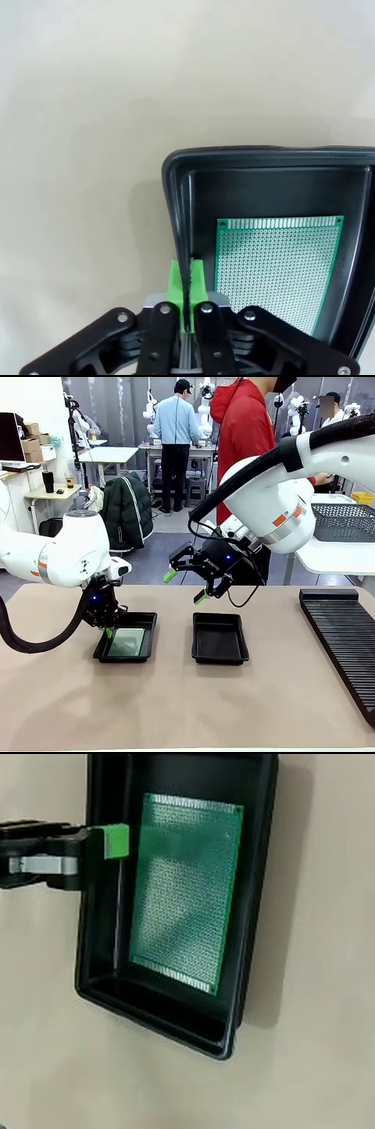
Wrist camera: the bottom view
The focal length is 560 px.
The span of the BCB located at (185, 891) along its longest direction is 119 mm.
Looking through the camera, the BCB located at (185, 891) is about 353 mm away.
